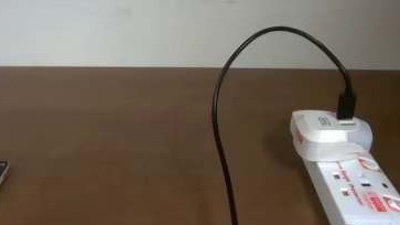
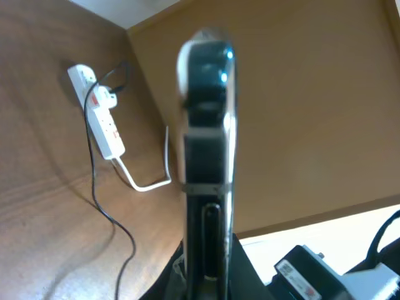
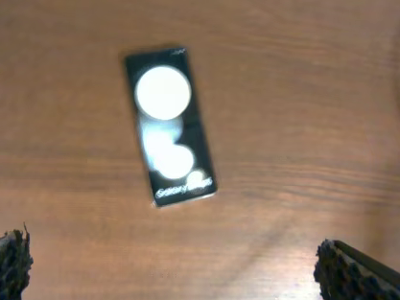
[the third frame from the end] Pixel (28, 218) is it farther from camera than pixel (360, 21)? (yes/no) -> No
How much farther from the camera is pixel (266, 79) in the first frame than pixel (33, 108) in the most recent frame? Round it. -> 28 centimetres
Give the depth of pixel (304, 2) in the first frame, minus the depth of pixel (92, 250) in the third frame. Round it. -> 26 centimetres
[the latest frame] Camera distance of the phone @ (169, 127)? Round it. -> About 33 centimetres
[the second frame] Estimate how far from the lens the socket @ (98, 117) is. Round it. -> About 58 centimetres
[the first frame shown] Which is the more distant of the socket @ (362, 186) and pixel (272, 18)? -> Pixel (272, 18)
